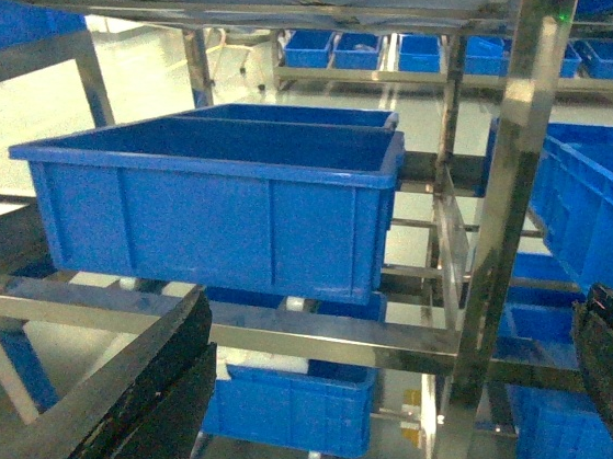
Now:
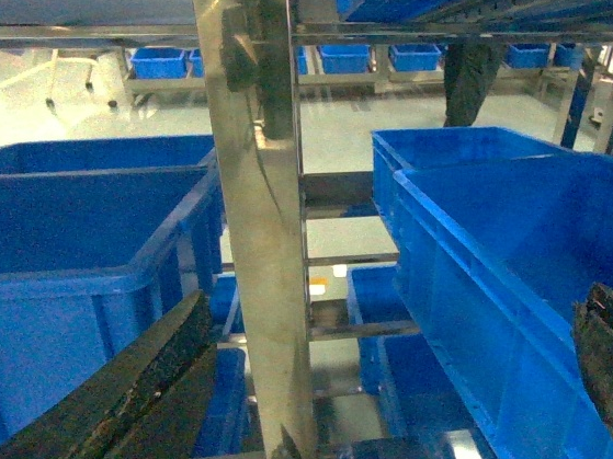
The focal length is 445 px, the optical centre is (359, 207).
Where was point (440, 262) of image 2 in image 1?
[602, 216]
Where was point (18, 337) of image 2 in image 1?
[297, 214]
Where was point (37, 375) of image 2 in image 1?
[301, 244]
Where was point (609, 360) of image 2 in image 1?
on the gripper
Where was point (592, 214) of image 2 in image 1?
out of view
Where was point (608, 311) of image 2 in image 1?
on the gripper
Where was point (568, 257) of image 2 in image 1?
out of view
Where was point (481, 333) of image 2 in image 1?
out of view
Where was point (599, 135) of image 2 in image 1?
out of view
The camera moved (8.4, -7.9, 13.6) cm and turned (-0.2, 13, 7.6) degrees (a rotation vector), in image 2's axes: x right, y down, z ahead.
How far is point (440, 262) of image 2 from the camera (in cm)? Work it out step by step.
Same point in image 1: (602, 216)
Lens distortion: small
Without the rotation = (602, 216) rotated by (0.2, -13, -7.6) degrees = (483, 191)
Disparity in y = 191 - 262 = -71 px
Pixels from centre = 191 - 207 = -16 px
Depth = (focal length × move down - pixels from centre × move ahead) / disparity = (445 × (-7.9) - (-16) × 13.6) / (-71) = (-3515.5 - (-217.6)) / (-71) = -3297.9 / (-71) = 46.4 cm
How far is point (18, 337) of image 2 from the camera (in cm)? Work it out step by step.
Same point in image 1: (297, 214)
Lens distortion: small
Without the rotation = (297, 214) rotated by (0.2, -13, -7.6) degrees = (191, 228)
Disparity in x = 191 - 18 = 173 px
Pixels from centre = 191 - 359 = -168 px
Depth = (focal length × move right - pixels from centre × move ahead) / disparity = (445 × 8.4 - (-168) × 13.6) / 173 = (3738 - (-2284.8)) / 173 = 6022.8 / 173 = 34.8 cm
